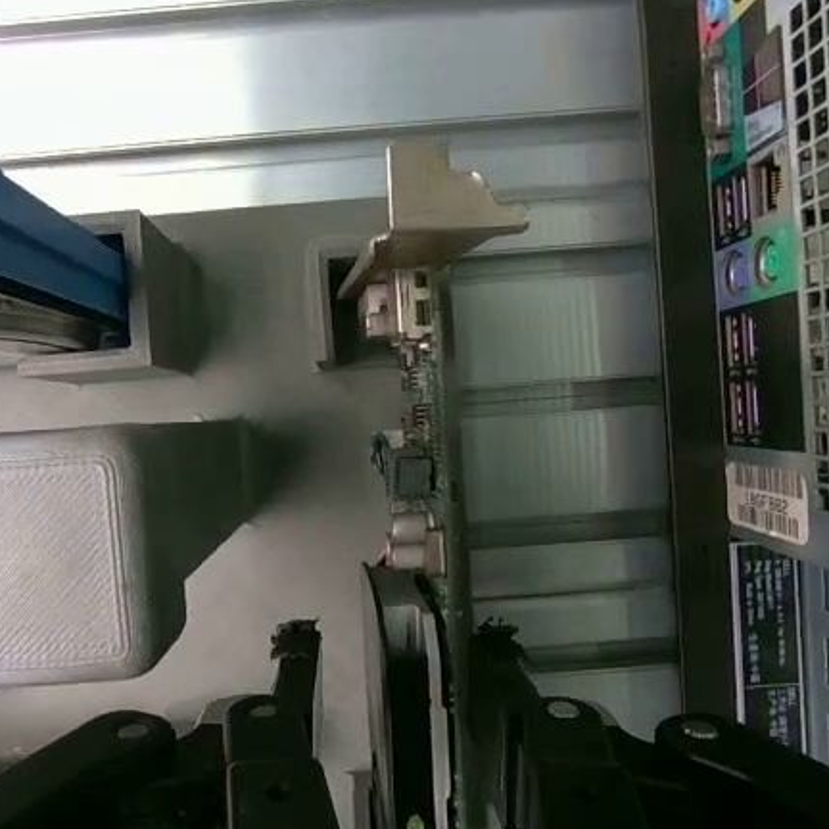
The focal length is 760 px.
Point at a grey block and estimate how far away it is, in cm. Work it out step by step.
Position in the image: (58, 542)
Opposite edges: (71, 431), (89, 680)
Size in the image = √((89 - 71)² + (680 - 431)²) = 250 px
True size ≈ 2.8 cm
Depth = focal length · true size / size in the image = 760 · 2.8 / 250 = 8.5 cm
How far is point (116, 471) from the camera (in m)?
0.083
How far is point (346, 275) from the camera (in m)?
0.184
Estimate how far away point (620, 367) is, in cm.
22.4
